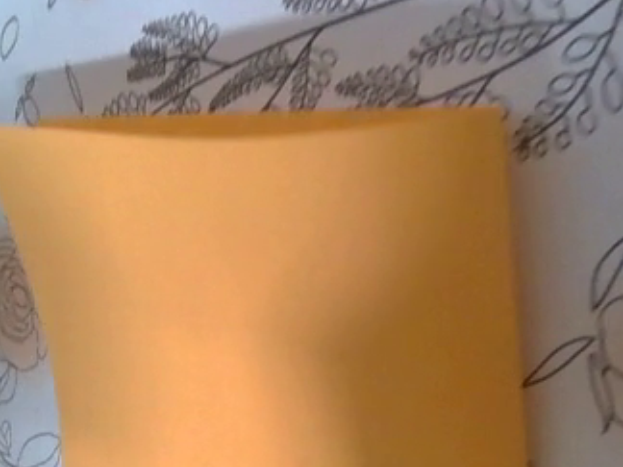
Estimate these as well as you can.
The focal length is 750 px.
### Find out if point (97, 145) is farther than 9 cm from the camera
Yes.

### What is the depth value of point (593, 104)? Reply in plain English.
Somewhere near 6.9 cm.

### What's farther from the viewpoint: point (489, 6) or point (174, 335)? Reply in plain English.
Probably point (174, 335).

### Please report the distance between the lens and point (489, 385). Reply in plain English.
I'd estimate 7.9 cm.

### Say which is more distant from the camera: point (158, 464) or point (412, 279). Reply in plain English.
That's point (158, 464).

